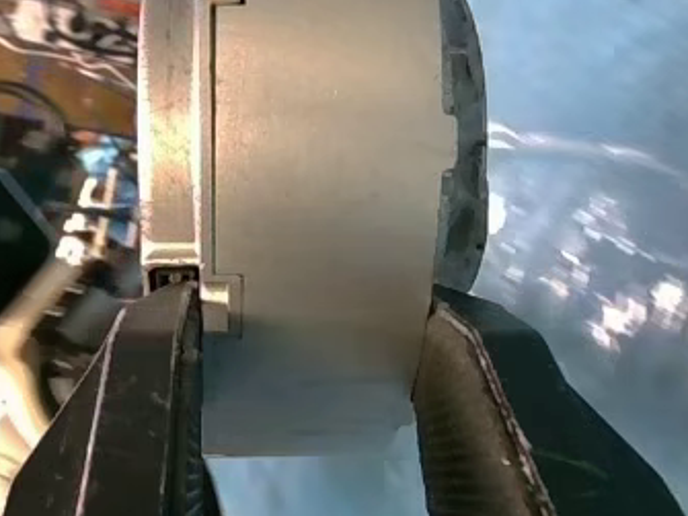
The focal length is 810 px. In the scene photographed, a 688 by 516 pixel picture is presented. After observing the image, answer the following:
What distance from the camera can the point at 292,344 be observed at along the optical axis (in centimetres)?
9.2

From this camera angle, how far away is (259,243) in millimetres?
85

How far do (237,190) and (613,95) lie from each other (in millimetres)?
141

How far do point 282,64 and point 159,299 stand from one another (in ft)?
0.095

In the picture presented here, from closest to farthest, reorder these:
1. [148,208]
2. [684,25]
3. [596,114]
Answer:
1. [148,208]
2. [684,25]
3. [596,114]

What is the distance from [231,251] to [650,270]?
0.387ft

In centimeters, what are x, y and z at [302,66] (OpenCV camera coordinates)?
(-0.4, -2.0, 8.5)

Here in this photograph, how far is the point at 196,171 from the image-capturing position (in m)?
0.084

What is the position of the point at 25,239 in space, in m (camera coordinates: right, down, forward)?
(-0.102, -0.006, 0.251)

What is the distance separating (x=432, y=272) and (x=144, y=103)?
3.9 centimetres

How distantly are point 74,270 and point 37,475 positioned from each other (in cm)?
20.5

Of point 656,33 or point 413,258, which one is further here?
point 656,33

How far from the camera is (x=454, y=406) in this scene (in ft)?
0.274

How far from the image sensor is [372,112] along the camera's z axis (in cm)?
8.5

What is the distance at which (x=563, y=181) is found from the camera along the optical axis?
8.36 inches

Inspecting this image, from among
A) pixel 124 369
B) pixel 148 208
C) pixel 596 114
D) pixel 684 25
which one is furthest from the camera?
pixel 596 114

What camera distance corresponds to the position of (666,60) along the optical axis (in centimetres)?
18.4

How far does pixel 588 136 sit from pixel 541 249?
0.099 ft

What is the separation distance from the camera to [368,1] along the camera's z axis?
0.087 metres

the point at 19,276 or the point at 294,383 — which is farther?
the point at 19,276

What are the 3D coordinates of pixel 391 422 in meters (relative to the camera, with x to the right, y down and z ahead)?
(0.006, 0.020, 0.103)

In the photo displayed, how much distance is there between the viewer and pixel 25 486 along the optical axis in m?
0.064
